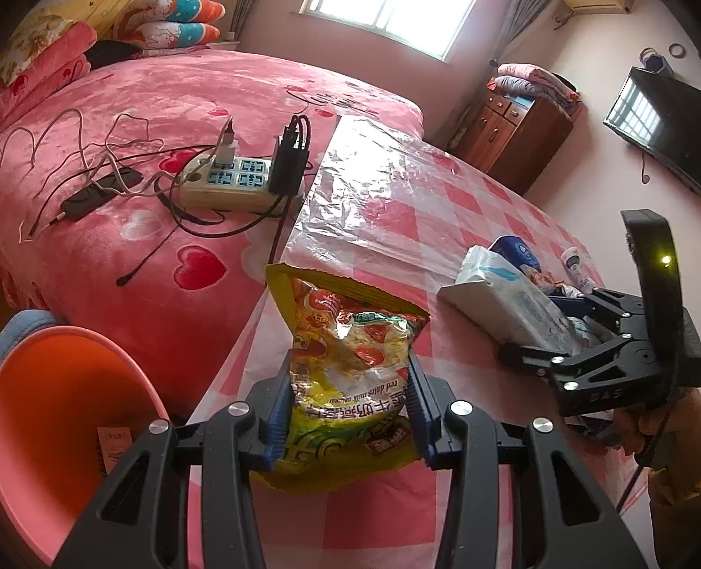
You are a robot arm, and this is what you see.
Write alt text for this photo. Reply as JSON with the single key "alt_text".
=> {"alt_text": "A black gripper holds a yellow snack packet over a table with a red and white checked cover, beside a bed with a pink heart-patterned cover."}
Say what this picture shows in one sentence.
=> A gripper holds a snack packet above a checked tablecloth in a bedroom, while a second black gripper is held by a hand on the right near some other packages.
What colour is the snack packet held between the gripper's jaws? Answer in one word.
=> Yellow
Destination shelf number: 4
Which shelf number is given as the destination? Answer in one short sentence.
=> The destination is shelf number 4.
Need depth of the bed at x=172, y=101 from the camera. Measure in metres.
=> 0.500 meters
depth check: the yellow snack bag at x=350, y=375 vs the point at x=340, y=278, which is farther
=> the point at x=340, y=278
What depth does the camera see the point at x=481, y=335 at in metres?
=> 0.187 meters
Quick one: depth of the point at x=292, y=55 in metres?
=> 1.913 meters
